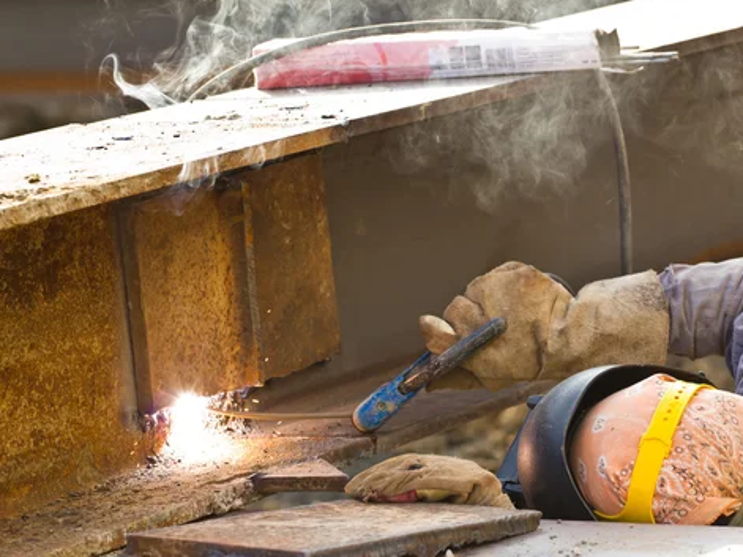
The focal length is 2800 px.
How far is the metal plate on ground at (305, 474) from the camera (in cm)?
488.3
